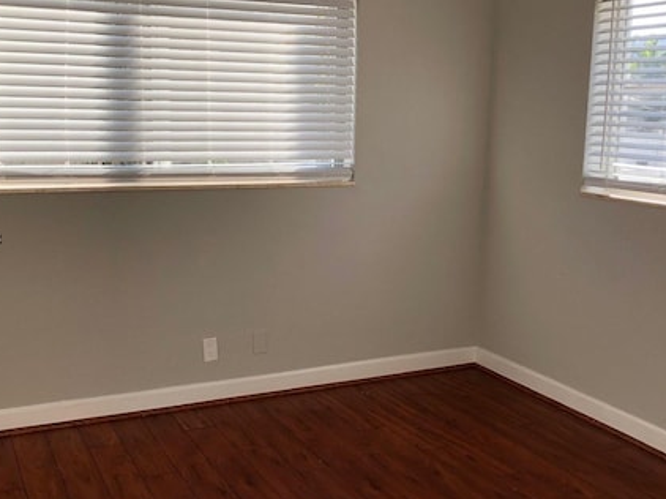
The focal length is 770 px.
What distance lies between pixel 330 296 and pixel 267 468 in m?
1.15

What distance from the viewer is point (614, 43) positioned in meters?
3.58

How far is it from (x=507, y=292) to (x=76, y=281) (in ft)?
7.62

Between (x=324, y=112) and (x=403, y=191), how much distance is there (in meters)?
0.64

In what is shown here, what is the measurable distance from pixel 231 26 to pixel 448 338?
215 centimetres

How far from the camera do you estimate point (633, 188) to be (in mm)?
3570

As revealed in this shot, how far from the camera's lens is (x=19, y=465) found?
3.17m

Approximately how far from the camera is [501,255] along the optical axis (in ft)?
14.4

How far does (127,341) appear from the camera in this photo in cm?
366

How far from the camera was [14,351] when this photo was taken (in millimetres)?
3431

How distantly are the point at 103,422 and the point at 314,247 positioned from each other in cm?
136

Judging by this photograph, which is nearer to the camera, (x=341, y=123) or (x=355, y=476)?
(x=355, y=476)

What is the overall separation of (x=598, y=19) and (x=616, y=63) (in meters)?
0.24

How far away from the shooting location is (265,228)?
12.8 feet

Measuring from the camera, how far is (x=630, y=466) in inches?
132

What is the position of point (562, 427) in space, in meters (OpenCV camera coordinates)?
(1.10, 0.85, 3.75)

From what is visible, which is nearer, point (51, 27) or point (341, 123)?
point (51, 27)

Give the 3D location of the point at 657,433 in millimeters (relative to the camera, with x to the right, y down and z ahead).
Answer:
(1443, 819, 3498)

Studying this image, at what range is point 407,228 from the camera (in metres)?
4.29

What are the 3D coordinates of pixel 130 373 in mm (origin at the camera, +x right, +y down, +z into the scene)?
(-980, 598, 3691)

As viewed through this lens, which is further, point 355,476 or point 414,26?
point 414,26
